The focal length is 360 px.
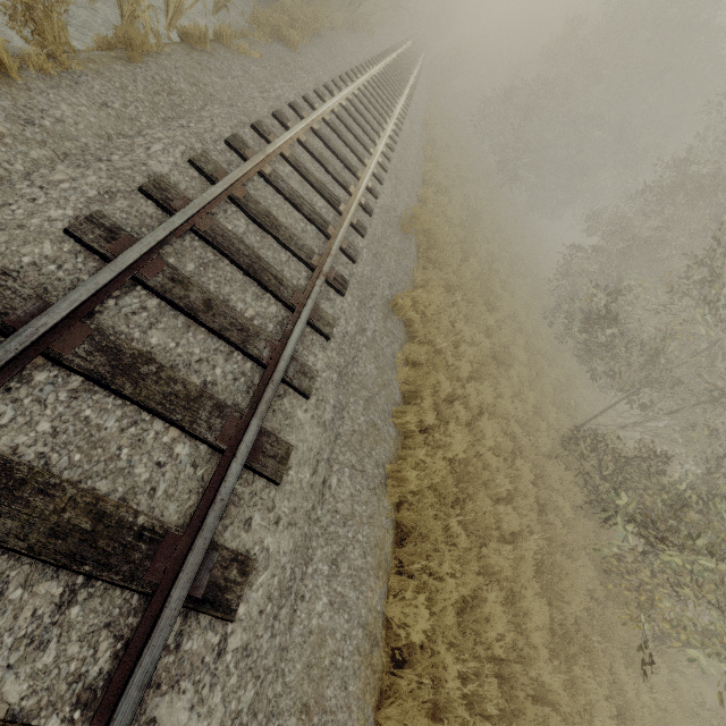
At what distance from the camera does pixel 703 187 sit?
12.6 m

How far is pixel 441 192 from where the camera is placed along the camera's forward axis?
1437 cm

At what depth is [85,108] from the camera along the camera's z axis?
381cm

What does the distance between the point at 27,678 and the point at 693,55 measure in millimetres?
34083

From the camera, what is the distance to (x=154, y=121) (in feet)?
14.7

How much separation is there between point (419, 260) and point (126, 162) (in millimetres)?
7220

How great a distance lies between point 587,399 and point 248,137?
15865mm

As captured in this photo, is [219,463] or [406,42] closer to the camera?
[219,463]

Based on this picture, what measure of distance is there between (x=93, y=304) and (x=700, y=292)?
12239 mm

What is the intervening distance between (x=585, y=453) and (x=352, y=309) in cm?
767

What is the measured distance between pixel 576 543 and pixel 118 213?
9.40 meters

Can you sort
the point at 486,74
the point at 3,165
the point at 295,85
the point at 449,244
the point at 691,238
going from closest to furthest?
the point at 3,165, the point at 295,85, the point at 449,244, the point at 691,238, the point at 486,74

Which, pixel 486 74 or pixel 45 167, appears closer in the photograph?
pixel 45 167

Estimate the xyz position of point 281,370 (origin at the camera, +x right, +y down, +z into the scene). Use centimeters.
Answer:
(-78, 7, 350)

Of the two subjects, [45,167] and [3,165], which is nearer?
[3,165]

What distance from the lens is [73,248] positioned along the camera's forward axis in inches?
114

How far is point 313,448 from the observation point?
3646 mm

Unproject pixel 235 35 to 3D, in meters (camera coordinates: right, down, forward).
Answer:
(-2.79, -7.17, 7.95)

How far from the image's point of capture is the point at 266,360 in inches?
143

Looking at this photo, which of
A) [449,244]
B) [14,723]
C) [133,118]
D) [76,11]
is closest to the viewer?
[14,723]

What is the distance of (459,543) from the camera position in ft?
17.0

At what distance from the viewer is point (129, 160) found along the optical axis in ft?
12.3
